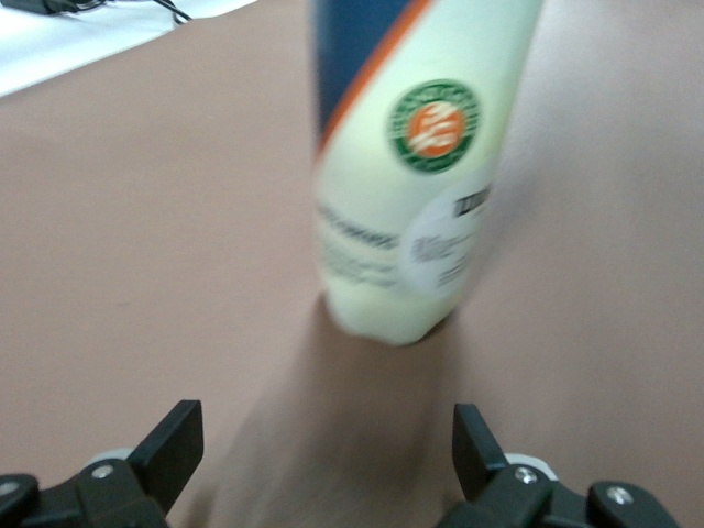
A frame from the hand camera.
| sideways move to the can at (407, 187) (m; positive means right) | +0.027 |
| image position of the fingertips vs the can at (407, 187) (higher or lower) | lower |
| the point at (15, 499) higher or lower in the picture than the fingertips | lower |
